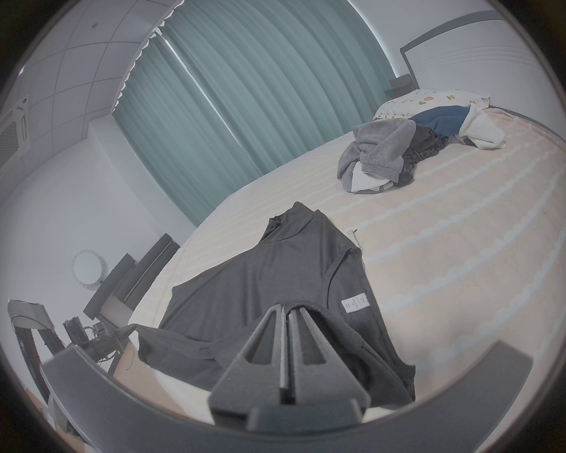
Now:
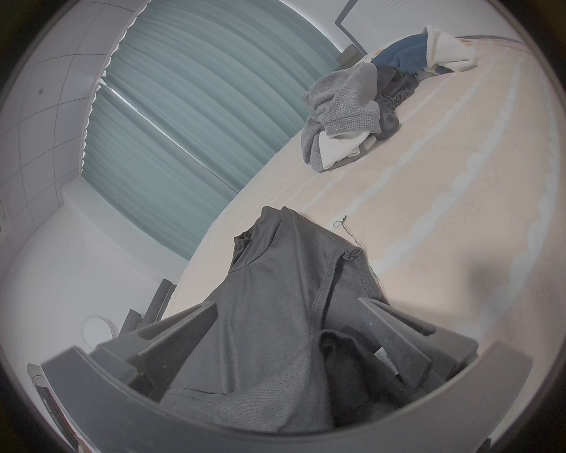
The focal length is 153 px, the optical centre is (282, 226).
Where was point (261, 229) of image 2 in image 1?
[291, 218]
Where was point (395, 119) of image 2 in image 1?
[410, 176]
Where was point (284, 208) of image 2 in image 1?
[317, 211]
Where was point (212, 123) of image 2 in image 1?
[256, 104]
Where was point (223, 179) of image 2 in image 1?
[250, 158]
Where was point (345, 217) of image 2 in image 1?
[356, 229]
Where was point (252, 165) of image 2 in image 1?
[280, 152]
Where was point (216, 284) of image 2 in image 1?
[241, 249]
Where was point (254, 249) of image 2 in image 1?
[285, 231]
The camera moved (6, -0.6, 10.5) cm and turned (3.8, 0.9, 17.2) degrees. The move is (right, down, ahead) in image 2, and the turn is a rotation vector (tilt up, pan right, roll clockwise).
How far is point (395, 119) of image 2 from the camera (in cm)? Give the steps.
Match in image 1: (410, 176)
Lens distortion: too large to triangulate
Depth ≈ 16.8 cm
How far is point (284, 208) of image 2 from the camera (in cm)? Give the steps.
Match in image 1: (317, 211)
Lens distortion: small
Corrected for the turn = (317, 211) rotated by (-3.8, -0.9, -17.2) degrees = (310, 212)
Parallax in x = 310 - 284 = 26 px
Pixels from centre = 310 - 282 = 28 px
Depth = (focal length * move right - pixels from centre * move ahead) / parallax = (153 * 6 - 28 * 10.5) / 26 = (918 - 294) / 26 = 624 / 26 = 24.0 cm
